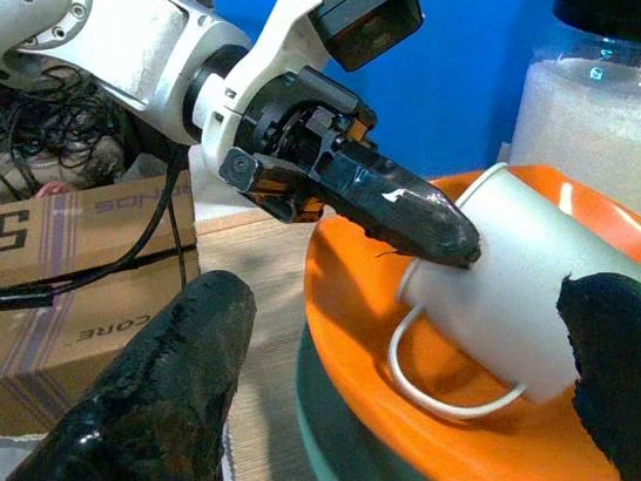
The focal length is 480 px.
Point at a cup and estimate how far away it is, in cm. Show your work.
Location: (494, 307)
Opposite edges: (427, 410), (570, 217)
Apparent span = √((570 - 427)² + (410 - 217)²) = 240 px
Real span ≈ 9.7 cm
Depth = focal length · real span / apparent span = 480 · 9.7 / 240 = 19.4 cm
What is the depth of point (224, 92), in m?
0.18
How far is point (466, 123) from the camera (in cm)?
35.5
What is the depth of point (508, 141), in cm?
37.2
